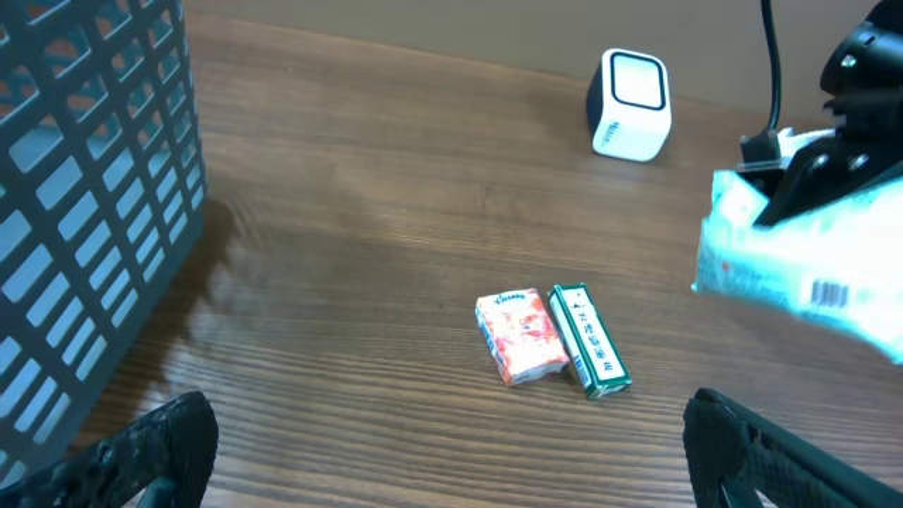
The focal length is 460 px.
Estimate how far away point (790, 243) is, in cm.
23.9
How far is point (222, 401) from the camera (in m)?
0.318
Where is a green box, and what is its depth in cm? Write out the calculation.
Pixel: (603, 374)
Endpoints: (562, 286), (611, 392)
Apparent size = √((611 − 562)² + (392 − 286)²) = 117 px
Physical size ≈ 9.6 cm
Distance = focal length × physical size ÷ apparent size = 460 × 9.6 ÷ 117 = 37.7 cm
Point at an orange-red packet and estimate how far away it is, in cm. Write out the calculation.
Pixel: (512, 316)
Endpoints: (503, 294), (539, 377)
Apparent size = √((539 − 503)² + (377 − 294)²) = 90 px
Physical size ≈ 7.2 cm
Distance = focal length × physical size ÷ apparent size = 460 × 7.2 ÷ 90 = 36.8 cm
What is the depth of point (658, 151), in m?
0.572
